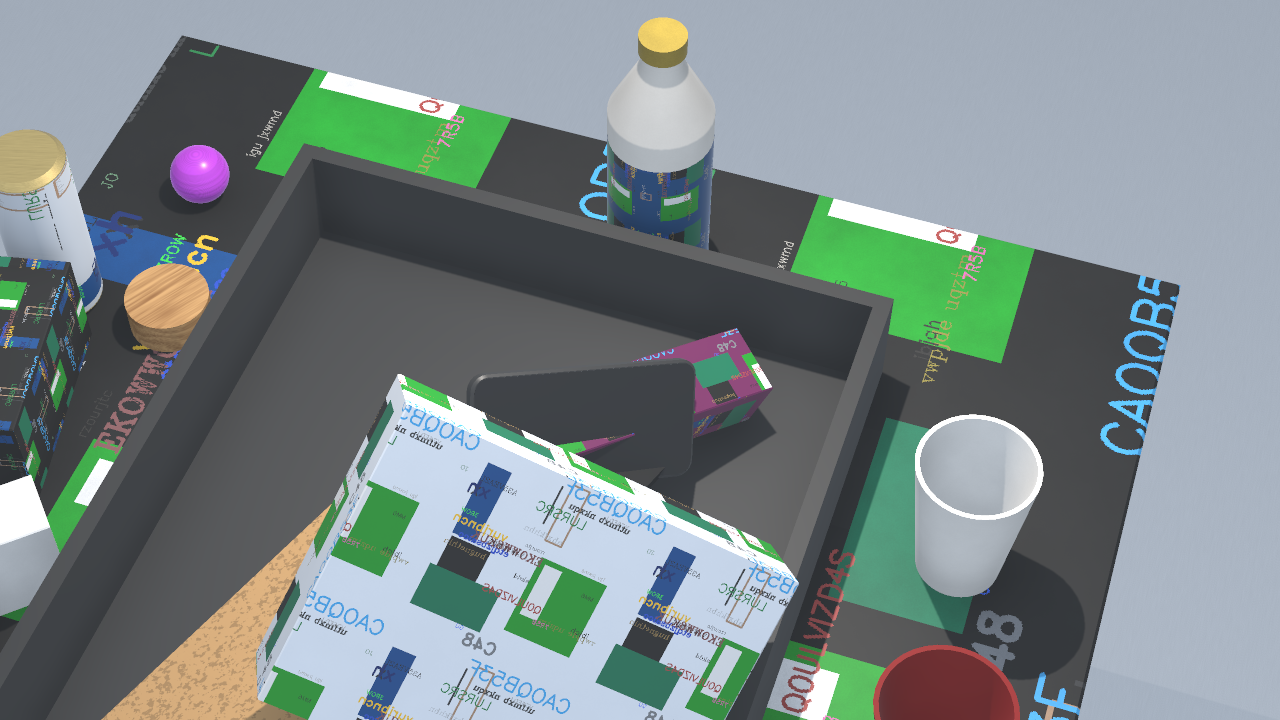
1. the camera and the surface at (x=756, y=249) more than 2 ft apart? (yes/no)
yes
2. Where along the depth axis is the phone near (x=601, y=409), counting from the camera? Answer in a sentence.
Seen from the camera, the phone near (x=601, y=409) lies at a depth of 4.3 ft.
3. Camera distance of the surface at (x=1087, y=348)? Answer in a sentence.
The camera is separated from the surface at (x=1087, y=348) by 4.7 ft.
4. What depth does the camera see the can near (x=45, y=208) at? Answer in a sentence.
The can near (x=45, y=208) sits 4.5 ft from the camera.
